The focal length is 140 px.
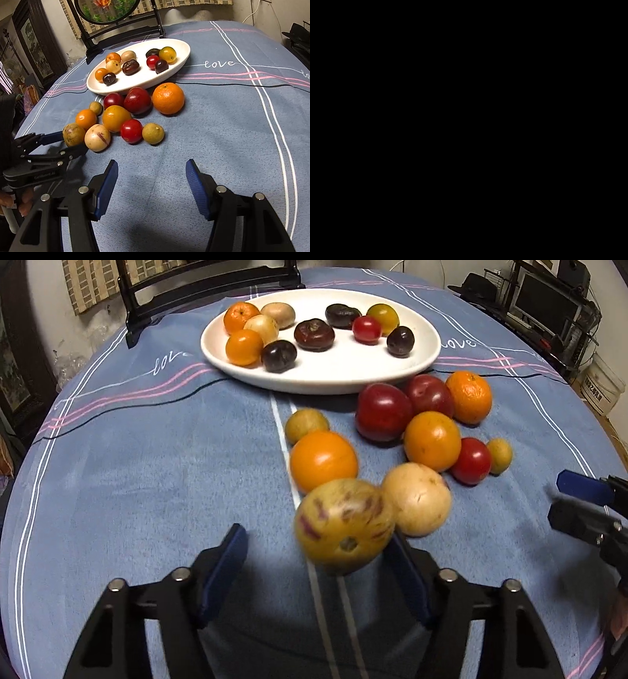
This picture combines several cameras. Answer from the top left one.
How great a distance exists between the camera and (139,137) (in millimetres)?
174

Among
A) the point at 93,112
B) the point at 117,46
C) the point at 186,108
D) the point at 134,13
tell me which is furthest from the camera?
the point at 134,13

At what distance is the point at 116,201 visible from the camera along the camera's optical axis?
0.133m

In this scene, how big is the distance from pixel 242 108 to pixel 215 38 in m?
0.305

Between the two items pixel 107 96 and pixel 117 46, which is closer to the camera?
pixel 107 96

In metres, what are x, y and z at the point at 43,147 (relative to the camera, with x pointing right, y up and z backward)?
(-0.253, -0.049, -0.237)

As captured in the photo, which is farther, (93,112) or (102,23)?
(102,23)

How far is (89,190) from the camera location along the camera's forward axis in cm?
7.1

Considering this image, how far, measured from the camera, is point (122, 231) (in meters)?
0.109

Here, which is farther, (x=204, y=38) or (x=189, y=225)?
(x=204, y=38)

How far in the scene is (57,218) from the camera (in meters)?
0.052

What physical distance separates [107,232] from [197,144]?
14.2 centimetres

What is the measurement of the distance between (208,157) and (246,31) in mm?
512

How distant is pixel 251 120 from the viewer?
0.152 m

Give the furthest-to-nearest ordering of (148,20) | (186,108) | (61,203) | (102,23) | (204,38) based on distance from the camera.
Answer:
(148,20) > (102,23) > (204,38) > (186,108) > (61,203)

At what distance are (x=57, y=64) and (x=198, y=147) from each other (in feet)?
5.760

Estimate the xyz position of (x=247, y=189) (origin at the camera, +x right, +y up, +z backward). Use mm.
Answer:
(92, -62, -105)

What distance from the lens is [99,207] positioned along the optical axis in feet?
0.211

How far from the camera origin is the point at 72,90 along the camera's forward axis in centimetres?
36.9

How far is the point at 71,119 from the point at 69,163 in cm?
11.4

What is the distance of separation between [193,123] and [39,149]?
1.083 feet

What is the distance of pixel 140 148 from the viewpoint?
0.174 metres

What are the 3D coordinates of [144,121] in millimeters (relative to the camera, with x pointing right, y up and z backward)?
(-15, 7, -204)
